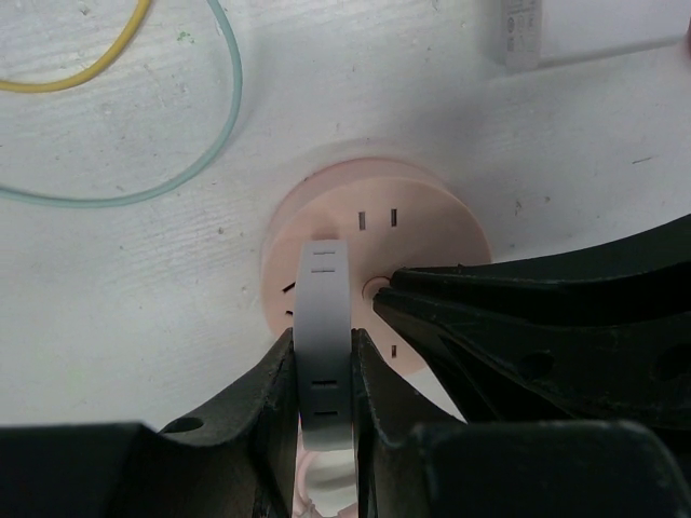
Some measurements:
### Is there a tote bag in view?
nope

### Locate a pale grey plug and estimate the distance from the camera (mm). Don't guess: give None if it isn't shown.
x=325, y=313, 118 mm

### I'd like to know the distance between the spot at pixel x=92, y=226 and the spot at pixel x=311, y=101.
108 mm

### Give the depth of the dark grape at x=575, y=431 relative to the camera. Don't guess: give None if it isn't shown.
None

